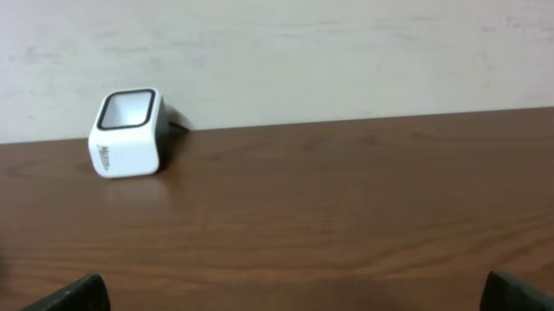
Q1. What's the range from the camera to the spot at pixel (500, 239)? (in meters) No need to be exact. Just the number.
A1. 0.34

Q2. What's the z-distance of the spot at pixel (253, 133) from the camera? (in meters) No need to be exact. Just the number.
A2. 0.61

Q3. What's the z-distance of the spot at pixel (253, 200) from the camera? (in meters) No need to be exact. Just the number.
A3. 0.44

